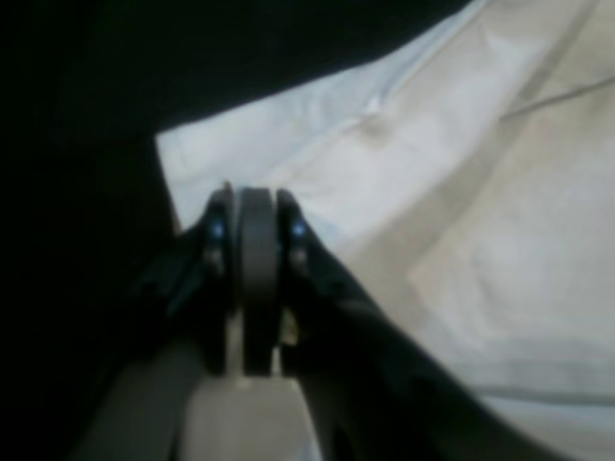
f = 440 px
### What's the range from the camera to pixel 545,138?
Approximately 17.5 centimeters

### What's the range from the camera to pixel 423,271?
Approximately 18.4 centimeters

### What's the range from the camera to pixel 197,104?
Approximately 19.8 centimeters

